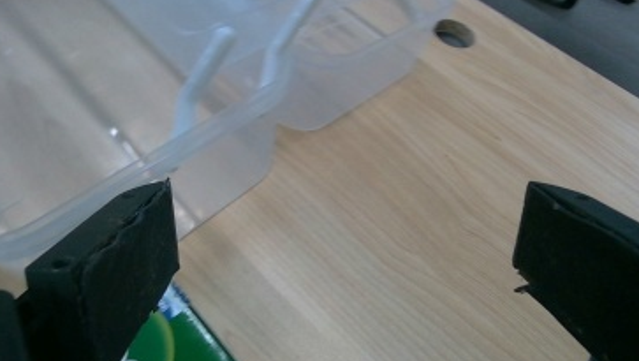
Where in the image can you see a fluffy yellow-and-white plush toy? no fluffy yellow-and-white plush toy in view
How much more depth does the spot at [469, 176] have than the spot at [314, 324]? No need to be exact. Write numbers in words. three inches
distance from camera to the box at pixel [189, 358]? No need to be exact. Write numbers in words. nine inches
